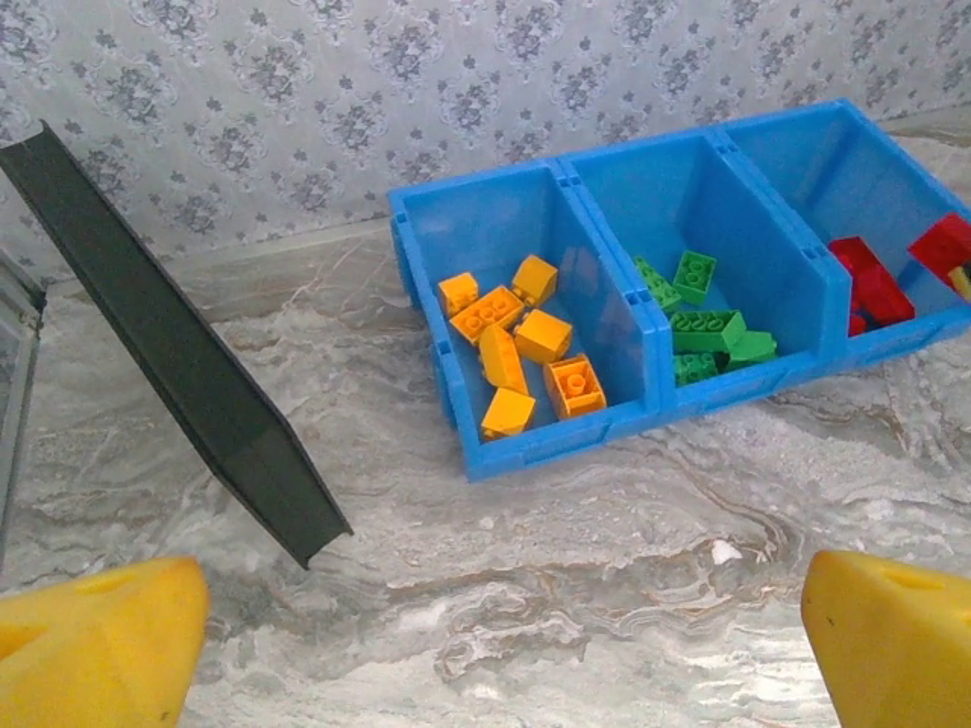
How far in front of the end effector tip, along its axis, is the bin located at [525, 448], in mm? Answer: 298 millimetres
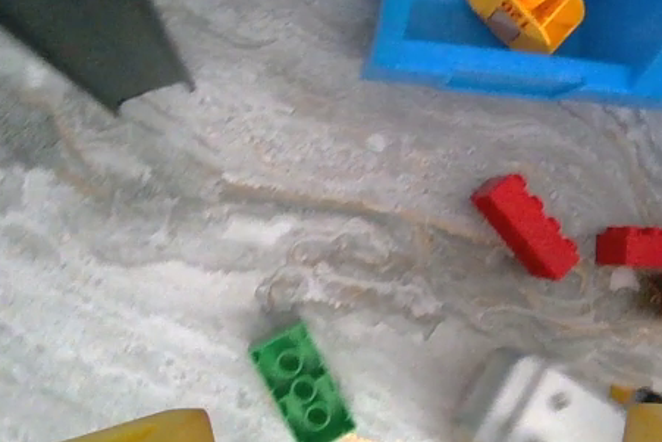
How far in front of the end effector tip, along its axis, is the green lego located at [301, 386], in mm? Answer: 166 millimetres
